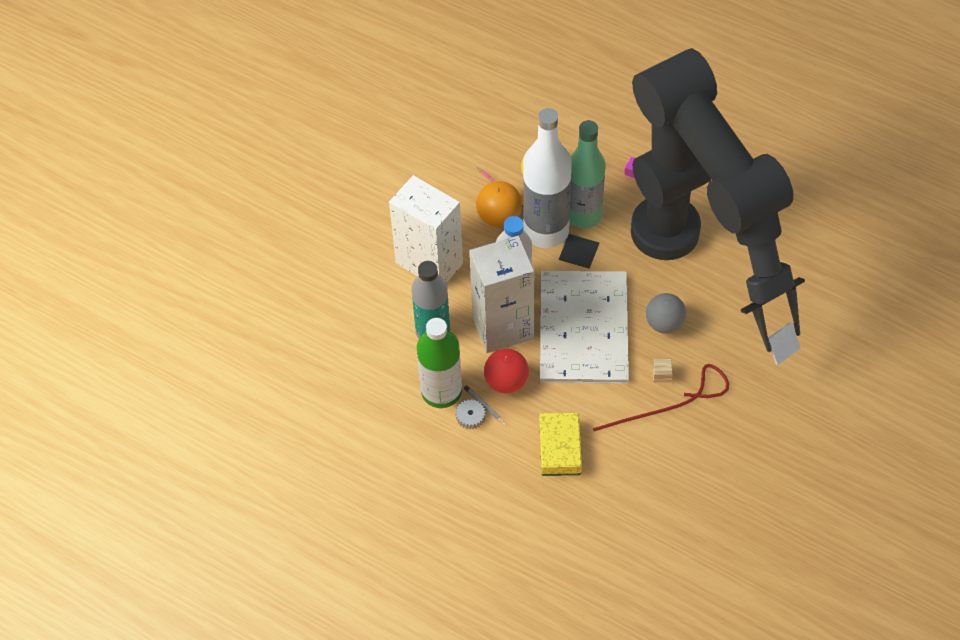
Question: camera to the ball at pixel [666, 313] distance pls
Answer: around 2.76 m

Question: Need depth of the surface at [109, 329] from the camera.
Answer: around 2.84 m

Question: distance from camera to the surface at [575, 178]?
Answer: around 2.82 m

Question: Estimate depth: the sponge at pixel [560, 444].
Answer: around 2.68 m

